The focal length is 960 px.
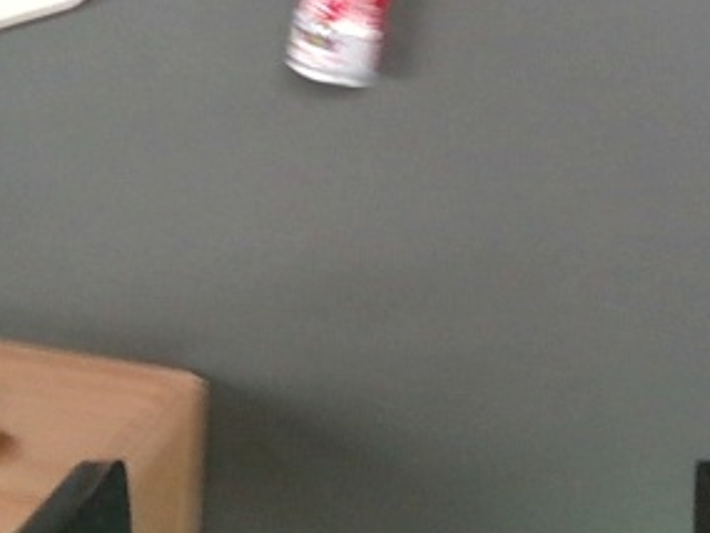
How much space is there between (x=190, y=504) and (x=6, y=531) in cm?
20.9

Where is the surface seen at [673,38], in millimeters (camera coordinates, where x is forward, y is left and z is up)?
(572, -199, 142)

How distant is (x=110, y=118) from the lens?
651mm

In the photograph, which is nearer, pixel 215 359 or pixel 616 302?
pixel 616 302

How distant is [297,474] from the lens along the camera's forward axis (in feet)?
2.351

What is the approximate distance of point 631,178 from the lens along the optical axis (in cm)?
60.4

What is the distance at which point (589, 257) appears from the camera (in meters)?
0.626

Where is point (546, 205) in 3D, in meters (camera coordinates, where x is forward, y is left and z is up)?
(0.620, -0.126, 0.040)

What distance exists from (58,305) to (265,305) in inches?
5.82

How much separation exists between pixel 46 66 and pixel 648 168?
401 millimetres

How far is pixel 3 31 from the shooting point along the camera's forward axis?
0.645 m

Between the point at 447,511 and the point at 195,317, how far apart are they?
0.738ft

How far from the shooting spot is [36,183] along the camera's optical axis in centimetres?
67.6

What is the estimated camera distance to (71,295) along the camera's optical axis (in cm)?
70.0

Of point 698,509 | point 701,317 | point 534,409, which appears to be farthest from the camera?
point 534,409

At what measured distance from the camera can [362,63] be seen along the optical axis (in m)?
0.589

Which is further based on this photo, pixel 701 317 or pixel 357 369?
pixel 357 369

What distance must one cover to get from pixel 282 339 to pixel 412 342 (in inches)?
3.54

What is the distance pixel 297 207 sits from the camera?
0.650 metres

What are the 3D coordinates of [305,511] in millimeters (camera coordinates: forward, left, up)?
(726, 33, -175)

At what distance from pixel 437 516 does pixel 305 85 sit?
1.052 feet

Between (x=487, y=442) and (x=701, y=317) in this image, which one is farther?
(x=487, y=442)

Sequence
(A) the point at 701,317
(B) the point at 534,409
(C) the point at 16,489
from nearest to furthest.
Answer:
(C) the point at 16,489
(A) the point at 701,317
(B) the point at 534,409
